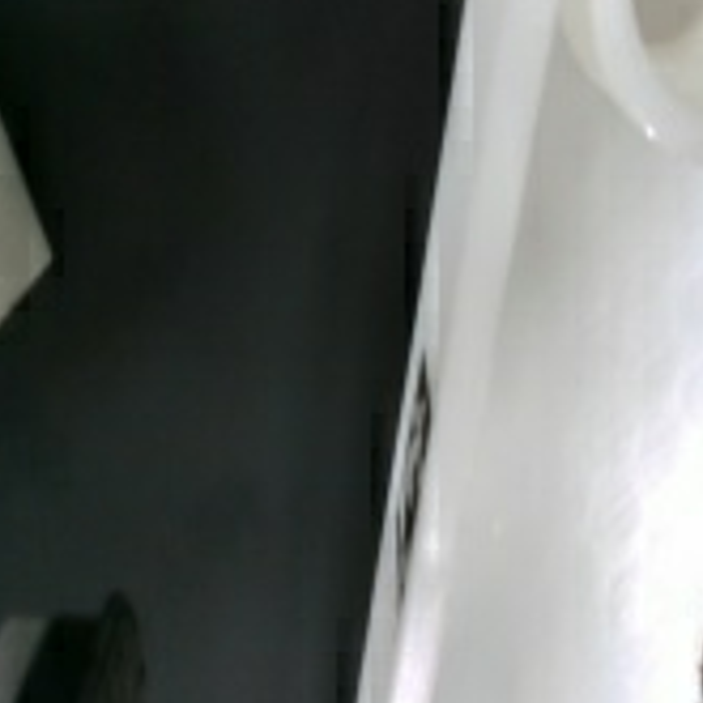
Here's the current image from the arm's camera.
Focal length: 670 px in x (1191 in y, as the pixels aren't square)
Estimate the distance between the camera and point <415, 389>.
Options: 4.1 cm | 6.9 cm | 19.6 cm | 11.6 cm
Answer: 11.6 cm
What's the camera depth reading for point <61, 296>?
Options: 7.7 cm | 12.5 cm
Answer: 12.5 cm
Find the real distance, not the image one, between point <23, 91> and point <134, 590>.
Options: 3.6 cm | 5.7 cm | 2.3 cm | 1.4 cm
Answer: 5.7 cm
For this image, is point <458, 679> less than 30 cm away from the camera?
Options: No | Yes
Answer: Yes
